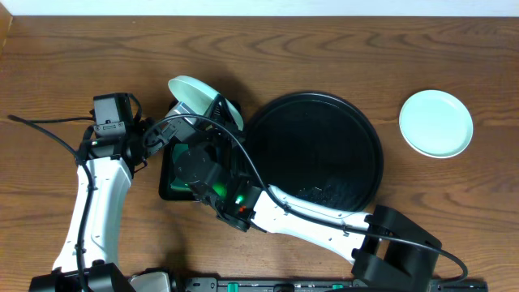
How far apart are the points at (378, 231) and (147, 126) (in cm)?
48.4
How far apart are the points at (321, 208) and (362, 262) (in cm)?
9.5
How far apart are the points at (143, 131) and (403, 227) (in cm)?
51.6
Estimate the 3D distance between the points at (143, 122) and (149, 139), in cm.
3.6
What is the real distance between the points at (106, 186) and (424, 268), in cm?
42.8
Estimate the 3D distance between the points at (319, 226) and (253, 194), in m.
0.130
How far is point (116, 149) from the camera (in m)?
0.551
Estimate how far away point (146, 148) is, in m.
0.732
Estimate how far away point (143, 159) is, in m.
0.744
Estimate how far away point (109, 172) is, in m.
0.522
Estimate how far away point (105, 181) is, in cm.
51.0
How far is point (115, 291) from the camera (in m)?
0.408
